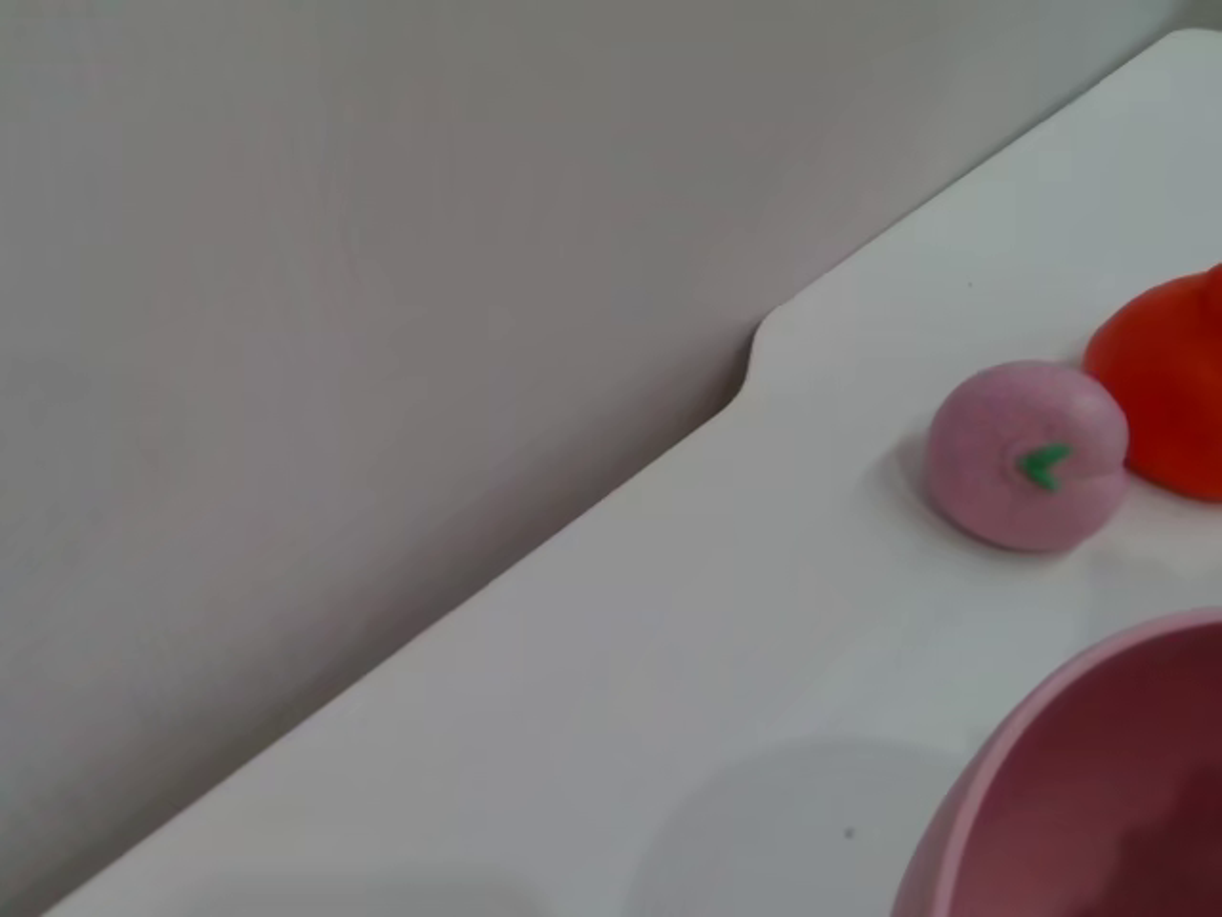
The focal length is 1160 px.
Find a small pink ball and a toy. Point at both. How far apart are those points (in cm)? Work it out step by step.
Small pink ball: pixel (1028, 440), depth ≈ 38.0 cm
Toy: pixel (1156, 354), depth ≈ 41.2 cm
Difference in the image plane ≈ 6.4 cm
Depth difference = 41.2 − 38.0 = 3.2 cm
Total distance = √(difference in the image plane² + depth difference²) = √(6.4² + 3.2²) = 7.2 cm
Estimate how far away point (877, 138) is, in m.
0.461
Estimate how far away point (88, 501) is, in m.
0.270
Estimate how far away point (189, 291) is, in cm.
25.7
